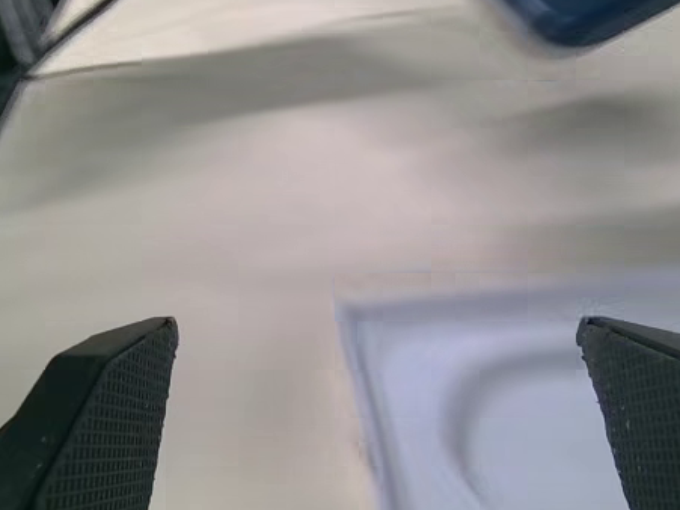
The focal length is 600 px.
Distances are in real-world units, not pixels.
Distance from pixel 125,439 to pixel 134,355? 12 millimeters
Is pixel 139,364 out past 200 millimeters from the camera? True or false? false
Range to pixel 130,166? 237 millimeters
Is pixel 134,355 less than 150 millimeters out from the lens? True or false? true
How far back from the lens is pixel 404,172? 232 millimeters
What distance separates pixel 125,439 from the camera? 73 millimeters
Report the depth value at pixel 100,456. 67 millimeters
What's the distance from my viewpoint to pixel 353,118? 260 millimeters
